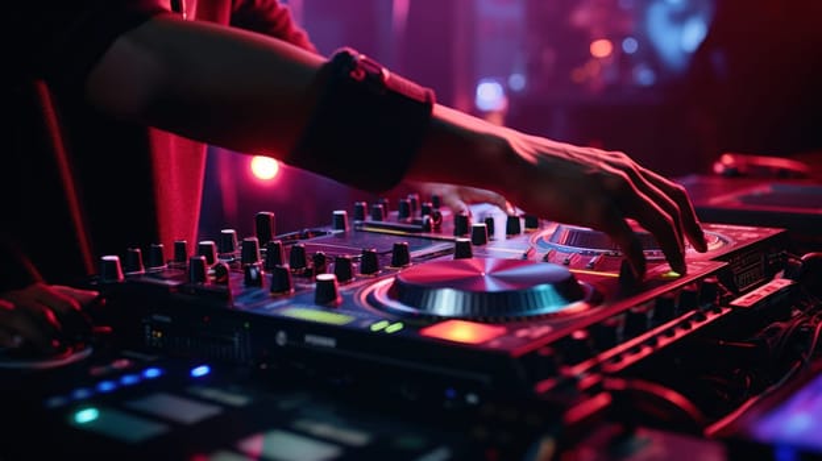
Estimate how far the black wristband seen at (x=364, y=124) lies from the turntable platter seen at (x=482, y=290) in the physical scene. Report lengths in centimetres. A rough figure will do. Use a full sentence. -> The actual distance between the turntable platter seen at (x=482, y=290) and the black wristband seen at (x=364, y=124) is close to 15 centimeters.
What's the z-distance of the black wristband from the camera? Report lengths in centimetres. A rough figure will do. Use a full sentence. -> The distance between the camera and the black wristband comes out to 97 centimeters.
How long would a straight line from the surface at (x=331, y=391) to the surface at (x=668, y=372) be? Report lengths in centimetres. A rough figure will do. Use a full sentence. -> The distance of the surface at (x=331, y=391) from the surface at (x=668, y=372) is about 25 centimeters.
